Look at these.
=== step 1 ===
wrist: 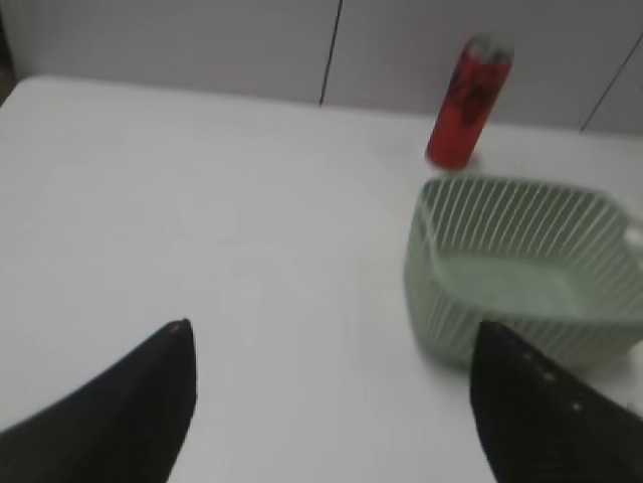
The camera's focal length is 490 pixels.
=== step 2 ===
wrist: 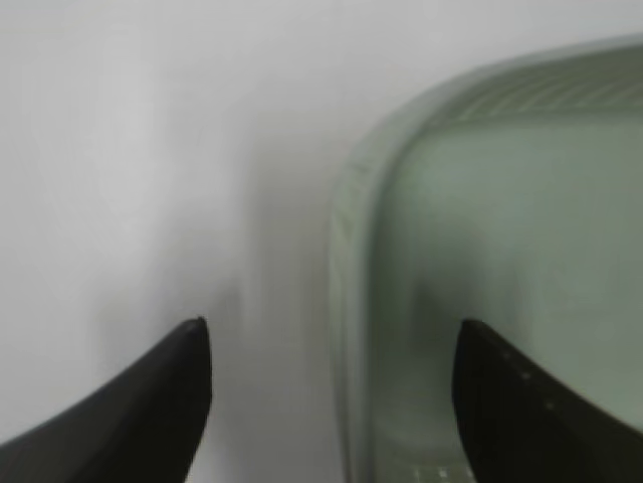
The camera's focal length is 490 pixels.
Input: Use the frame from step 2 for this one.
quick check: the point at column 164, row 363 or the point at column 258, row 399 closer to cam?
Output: point at column 164, row 363
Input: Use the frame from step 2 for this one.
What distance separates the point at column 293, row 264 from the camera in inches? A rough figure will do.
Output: 5
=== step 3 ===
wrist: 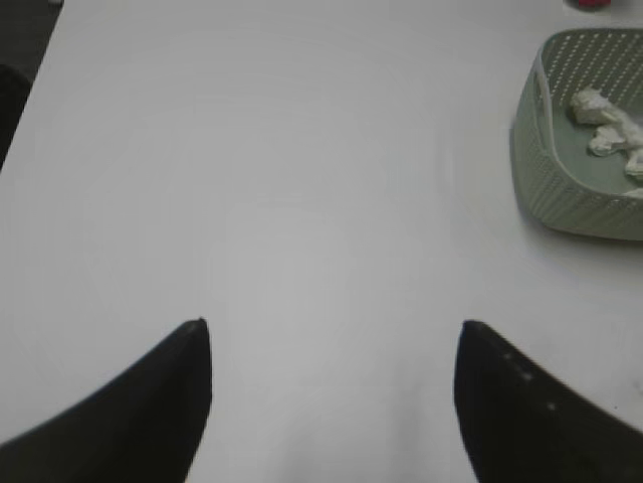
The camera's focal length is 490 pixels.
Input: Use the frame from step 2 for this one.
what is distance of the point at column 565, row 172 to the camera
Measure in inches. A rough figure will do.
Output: 5
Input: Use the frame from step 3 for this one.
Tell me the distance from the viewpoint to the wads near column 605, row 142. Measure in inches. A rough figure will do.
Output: 17
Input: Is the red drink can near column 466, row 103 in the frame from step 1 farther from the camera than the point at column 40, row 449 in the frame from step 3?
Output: Yep.
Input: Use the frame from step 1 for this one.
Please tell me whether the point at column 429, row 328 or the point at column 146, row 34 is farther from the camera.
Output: point at column 146, row 34
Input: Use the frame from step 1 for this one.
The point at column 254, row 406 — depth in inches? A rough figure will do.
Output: 15
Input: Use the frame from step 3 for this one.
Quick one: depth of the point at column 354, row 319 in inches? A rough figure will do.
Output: 15
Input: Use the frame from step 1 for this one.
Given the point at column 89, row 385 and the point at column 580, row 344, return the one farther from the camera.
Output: point at column 580, row 344
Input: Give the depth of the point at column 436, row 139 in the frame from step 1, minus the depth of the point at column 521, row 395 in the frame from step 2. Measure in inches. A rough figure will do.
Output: 23
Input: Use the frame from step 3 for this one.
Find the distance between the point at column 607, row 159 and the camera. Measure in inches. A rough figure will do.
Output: 18
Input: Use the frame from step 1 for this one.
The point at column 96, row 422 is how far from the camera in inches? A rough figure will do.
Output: 3
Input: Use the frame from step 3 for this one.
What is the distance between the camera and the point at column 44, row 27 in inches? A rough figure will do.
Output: 66
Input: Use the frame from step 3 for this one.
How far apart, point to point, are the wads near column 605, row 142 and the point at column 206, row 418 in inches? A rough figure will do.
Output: 18
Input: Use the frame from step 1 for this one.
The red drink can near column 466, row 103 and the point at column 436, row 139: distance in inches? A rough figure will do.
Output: 3
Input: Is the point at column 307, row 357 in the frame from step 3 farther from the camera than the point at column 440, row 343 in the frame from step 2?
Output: Yep.
